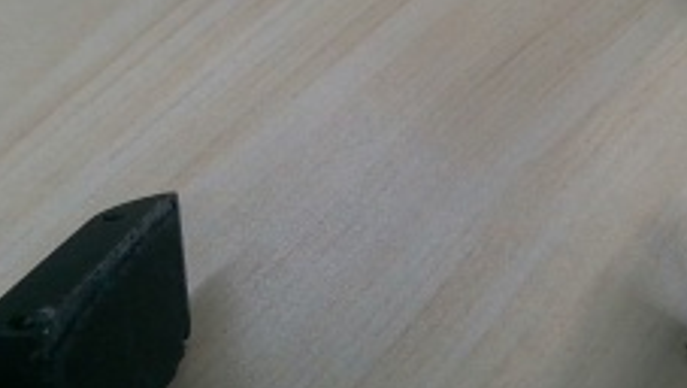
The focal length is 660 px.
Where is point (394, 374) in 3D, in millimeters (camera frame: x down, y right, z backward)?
(28, 8, -102)

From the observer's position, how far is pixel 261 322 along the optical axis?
0.350 feet

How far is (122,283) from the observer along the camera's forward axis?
73 millimetres

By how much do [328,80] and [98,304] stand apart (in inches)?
2.82

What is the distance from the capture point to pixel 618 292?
105mm

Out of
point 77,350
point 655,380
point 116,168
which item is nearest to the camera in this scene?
point 77,350

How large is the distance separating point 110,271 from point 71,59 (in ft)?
0.253

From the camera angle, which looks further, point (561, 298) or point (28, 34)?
point (28, 34)

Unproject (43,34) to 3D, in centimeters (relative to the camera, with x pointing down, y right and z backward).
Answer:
(-3.2, -6.1, -13.7)

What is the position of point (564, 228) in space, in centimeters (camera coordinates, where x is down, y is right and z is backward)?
(0.6, 3.8, -11.1)

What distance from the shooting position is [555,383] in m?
0.099

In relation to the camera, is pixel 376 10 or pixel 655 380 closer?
pixel 655 380

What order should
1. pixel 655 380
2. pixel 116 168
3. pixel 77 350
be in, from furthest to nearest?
pixel 116 168 > pixel 655 380 > pixel 77 350

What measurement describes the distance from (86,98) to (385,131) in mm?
58

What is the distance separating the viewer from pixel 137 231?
0.079m

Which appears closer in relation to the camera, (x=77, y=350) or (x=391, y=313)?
(x=77, y=350)

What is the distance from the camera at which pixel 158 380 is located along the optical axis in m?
0.082

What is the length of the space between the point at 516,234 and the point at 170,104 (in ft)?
0.226

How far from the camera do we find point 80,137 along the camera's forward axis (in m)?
0.125

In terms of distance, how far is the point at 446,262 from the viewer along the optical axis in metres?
0.110

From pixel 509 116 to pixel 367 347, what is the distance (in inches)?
2.00

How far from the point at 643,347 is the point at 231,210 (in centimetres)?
7.2

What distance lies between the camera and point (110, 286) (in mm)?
71
